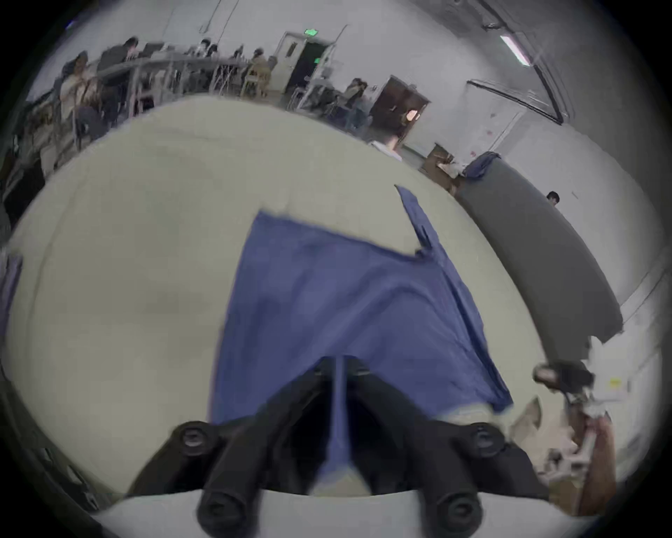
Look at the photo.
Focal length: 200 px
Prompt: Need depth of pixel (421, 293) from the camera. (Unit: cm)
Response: around 35.7 centimeters

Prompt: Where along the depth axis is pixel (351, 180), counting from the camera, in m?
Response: around 0.588 meters

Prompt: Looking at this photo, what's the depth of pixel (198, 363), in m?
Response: around 0.166 meters

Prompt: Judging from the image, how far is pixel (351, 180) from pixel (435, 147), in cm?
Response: around 549.2 centimeters

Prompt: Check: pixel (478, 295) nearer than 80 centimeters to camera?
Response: yes

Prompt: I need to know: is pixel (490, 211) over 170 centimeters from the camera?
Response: no

